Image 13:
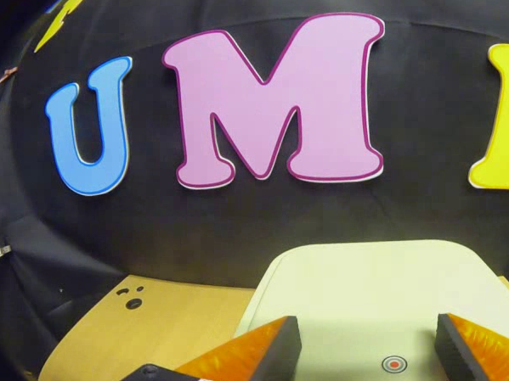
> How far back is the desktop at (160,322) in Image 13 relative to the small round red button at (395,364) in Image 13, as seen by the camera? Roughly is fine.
48 centimeters.
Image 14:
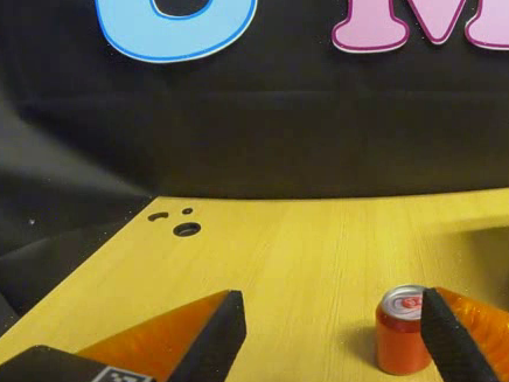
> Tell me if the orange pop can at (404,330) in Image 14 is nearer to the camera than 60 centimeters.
Yes.
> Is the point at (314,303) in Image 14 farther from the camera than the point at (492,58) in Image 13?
Yes.
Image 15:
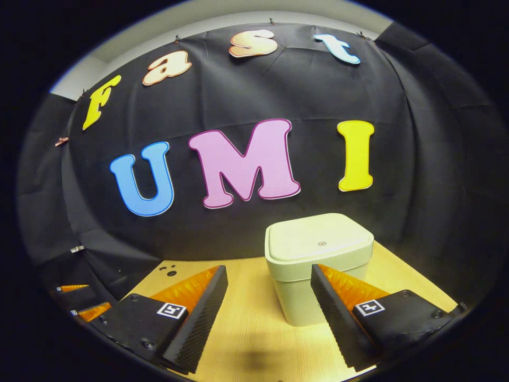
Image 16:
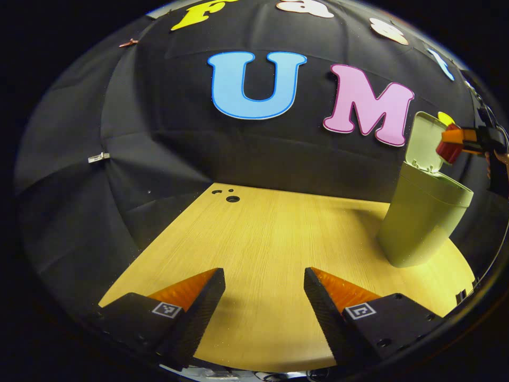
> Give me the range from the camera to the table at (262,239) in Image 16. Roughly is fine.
45 centimeters.
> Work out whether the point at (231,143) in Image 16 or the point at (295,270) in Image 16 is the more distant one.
The point at (231,143) in Image 16.
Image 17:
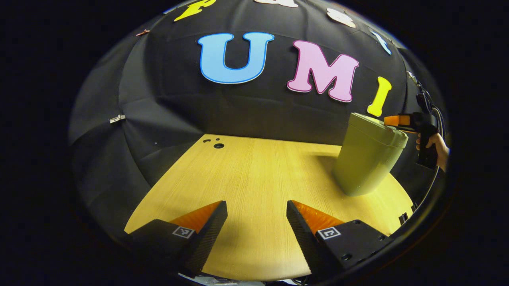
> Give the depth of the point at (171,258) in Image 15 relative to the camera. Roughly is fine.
75 centimeters.
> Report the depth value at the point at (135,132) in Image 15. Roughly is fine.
53 centimeters.
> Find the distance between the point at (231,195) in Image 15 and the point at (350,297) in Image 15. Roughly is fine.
54 centimeters.
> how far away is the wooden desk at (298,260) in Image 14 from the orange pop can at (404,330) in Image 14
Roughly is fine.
28 centimeters.
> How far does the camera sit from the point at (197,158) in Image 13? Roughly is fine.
47 centimeters.
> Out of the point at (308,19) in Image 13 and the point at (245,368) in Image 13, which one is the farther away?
The point at (308,19) in Image 13.
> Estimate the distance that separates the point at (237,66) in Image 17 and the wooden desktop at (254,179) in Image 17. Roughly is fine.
51 centimeters.
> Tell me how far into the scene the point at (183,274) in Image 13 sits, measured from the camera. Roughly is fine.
68 centimeters.
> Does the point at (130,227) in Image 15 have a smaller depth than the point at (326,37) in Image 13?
No.
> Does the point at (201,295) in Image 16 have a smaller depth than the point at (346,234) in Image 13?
Yes.
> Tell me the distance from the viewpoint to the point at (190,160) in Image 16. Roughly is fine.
68 centimeters.
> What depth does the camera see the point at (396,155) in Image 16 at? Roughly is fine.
48 centimeters.
